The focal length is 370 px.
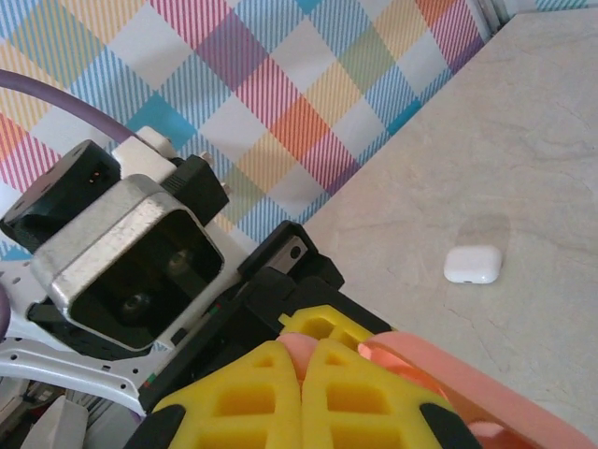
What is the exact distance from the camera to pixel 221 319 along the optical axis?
0.141 meters

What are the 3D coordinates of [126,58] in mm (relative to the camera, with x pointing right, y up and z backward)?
(-251, 250, -544)

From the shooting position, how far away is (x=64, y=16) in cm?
50.2

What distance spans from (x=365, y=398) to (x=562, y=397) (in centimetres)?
32.6

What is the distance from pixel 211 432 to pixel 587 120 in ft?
1.799

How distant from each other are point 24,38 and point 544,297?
0.708 metres

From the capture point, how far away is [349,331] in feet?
0.405

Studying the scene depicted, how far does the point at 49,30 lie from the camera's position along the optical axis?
503 mm

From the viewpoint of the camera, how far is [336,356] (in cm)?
8.1

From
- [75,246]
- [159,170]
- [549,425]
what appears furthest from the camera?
[159,170]

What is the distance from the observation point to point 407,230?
0.519 metres

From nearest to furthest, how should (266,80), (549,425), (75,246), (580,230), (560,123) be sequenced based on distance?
(549,425) → (75,246) → (580,230) → (560,123) → (266,80)

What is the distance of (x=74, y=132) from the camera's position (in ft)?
1.841

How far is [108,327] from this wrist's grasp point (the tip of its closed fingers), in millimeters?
54

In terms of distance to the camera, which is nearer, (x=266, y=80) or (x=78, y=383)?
(x=78, y=383)

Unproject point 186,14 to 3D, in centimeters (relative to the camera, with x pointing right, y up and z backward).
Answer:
(-16.2, 31.7, -54.7)

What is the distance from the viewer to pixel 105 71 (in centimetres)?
54.3

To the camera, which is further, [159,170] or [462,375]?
[159,170]

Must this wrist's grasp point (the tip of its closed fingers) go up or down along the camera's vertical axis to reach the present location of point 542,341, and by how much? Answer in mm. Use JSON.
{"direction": "down", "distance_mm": 70}

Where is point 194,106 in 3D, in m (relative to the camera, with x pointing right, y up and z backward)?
(-0.164, 0.197, -0.603)

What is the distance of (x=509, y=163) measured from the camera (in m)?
0.472

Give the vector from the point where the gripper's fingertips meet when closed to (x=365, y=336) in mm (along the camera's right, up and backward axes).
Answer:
(22, -1, -29)

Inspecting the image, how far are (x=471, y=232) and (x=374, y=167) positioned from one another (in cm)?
25.2

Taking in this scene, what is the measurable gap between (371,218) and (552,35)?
39.6cm

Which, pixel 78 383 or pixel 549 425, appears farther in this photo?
pixel 78 383

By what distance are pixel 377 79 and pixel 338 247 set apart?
338 mm

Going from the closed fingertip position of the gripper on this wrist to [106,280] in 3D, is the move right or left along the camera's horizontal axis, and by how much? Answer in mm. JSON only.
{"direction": "left", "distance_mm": 49}
